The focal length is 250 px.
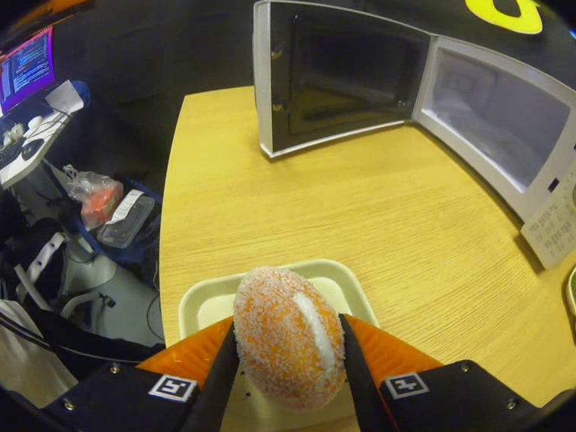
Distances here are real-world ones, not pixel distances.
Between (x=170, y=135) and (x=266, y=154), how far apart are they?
3.065 feet

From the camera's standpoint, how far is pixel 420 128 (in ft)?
1.391

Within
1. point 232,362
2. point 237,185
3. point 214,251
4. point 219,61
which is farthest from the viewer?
point 219,61

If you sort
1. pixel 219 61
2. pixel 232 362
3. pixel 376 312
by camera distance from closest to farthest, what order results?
pixel 232 362, pixel 376 312, pixel 219 61

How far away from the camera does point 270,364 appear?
0.100 meters

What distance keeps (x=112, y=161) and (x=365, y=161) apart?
114.4 centimetres

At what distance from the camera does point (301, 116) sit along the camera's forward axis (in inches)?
11.39

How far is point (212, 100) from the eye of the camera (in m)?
0.497

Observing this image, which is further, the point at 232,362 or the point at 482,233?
the point at 482,233

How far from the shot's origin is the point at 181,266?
0.215 m

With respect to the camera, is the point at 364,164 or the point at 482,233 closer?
the point at 482,233

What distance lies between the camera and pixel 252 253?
22.7 centimetres

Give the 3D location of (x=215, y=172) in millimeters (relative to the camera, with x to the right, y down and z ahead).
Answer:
(-96, -65, 309)

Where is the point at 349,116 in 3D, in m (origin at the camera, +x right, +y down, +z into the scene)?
(0.093, -0.170, 0.334)

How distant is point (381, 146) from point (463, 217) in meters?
0.180

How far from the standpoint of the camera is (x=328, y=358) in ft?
0.328

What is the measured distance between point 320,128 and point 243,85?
0.995 m

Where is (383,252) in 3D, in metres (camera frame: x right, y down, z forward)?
(0.095, 0.041, 0.229)

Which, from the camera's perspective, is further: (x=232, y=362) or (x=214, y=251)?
(x=214, y=251)

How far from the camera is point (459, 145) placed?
338 mm

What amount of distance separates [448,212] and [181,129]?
0.460m

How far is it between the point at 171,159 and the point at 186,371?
0.337 m

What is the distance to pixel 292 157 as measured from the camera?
0.333 meters
